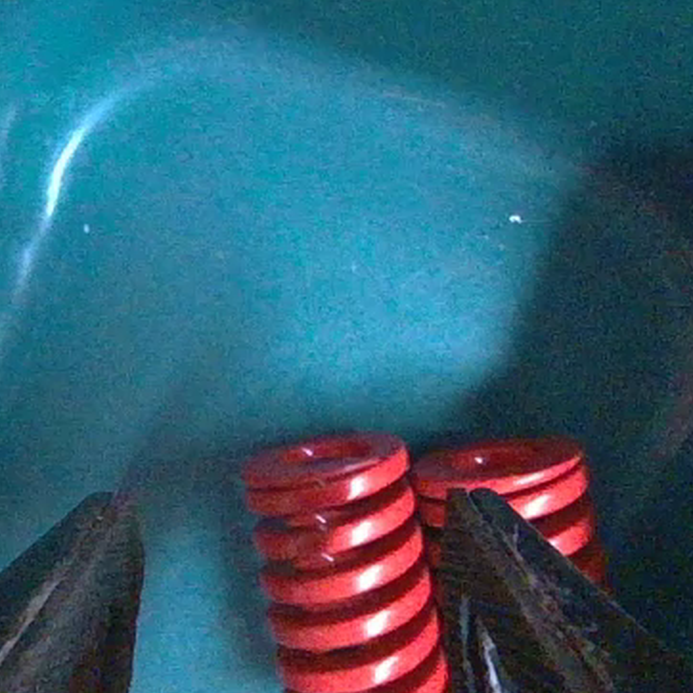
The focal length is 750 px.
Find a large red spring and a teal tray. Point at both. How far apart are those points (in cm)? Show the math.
Large red spring: pixel (337, 533), depth: about 11.9 cm
Teal tray: pixel (188, 131), depth: about 15.3 cm
Gap in the image plane: about 7.5 cm
Depth gap = 15.3 - 11.9 = 3.4 cm
Distance = sqrt(gap in the image plane^2 + depth gap^2) = sqrt(7.5^2 + 3.4^2) = 8.2 cm
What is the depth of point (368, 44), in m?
0.138
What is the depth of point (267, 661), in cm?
14.8
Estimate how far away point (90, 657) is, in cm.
8.0
